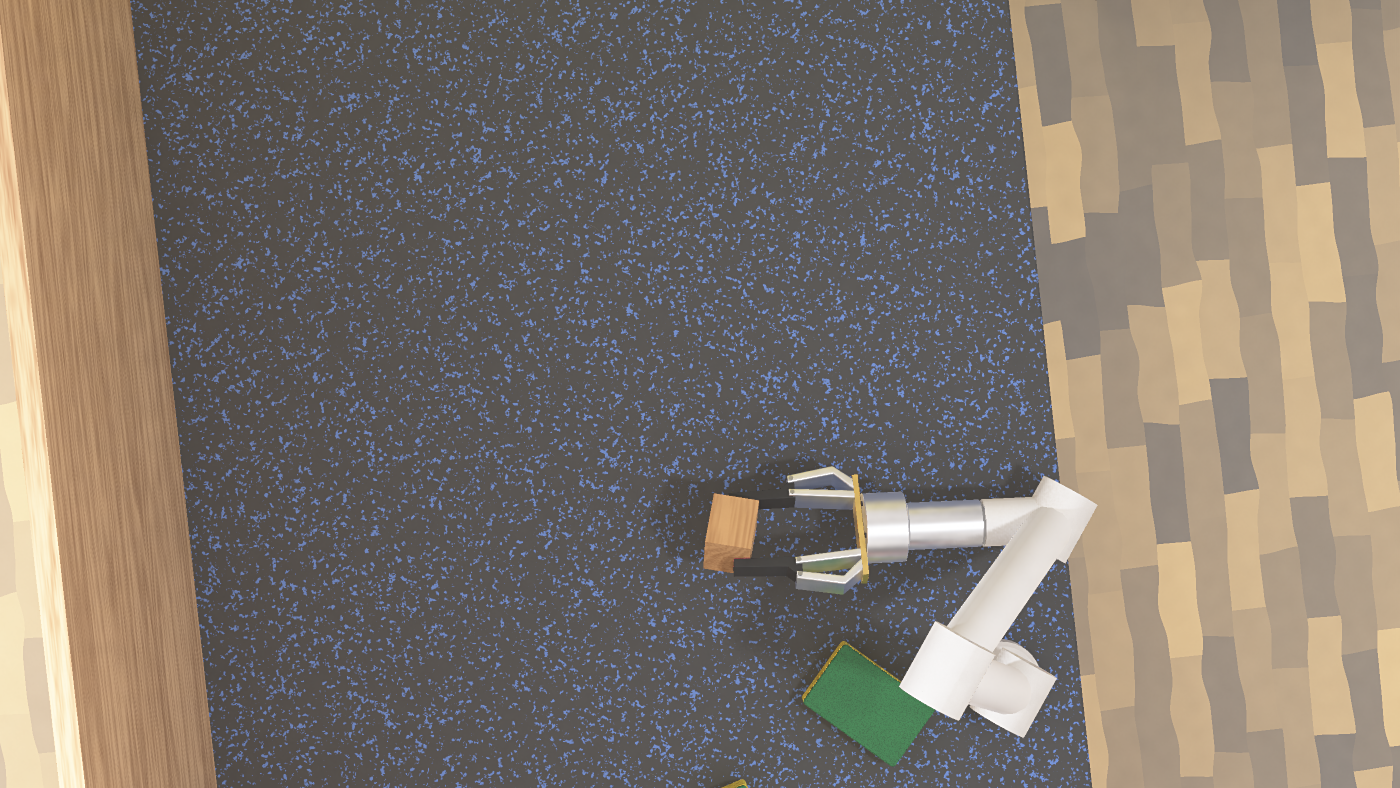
depth of the sponge at pixel <867, 704>
No need to be exact. Relative to the camera, the sponge at pixel <867, 704> sits at a depth of 8 feet.
Range to the block at pixel <730, 531>? No need to be exact. From where the picture was taken, the block at pixel <730, 531> is about 7 feet away.
Point <1374, 307>: how much farther than point <572, 681>? No need to be exact. The extra depth of point <1374, 307> over point <572, 681> is 2 feet.
Does the camera see point <422, 653> from a shorter distance than point <1093, 257>? Yes
